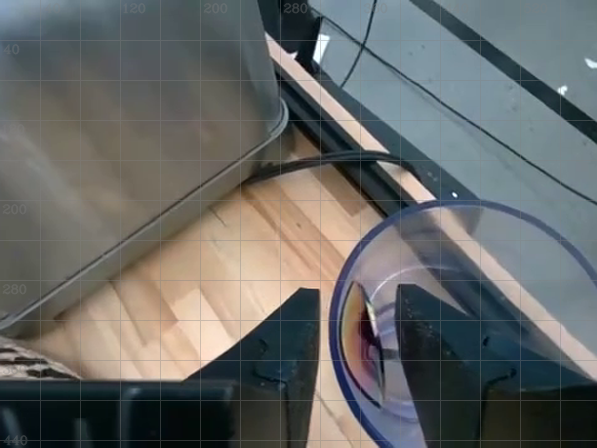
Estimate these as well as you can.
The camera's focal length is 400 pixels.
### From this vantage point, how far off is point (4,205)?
19.9 cm.

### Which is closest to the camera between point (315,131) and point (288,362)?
Point (288,362).

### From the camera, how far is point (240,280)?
28.5 cm.

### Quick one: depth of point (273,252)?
29.1 cm.

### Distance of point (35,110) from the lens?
17.8 cm.

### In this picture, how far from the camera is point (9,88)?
16.8 cm.

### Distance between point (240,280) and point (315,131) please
12.5 cm.

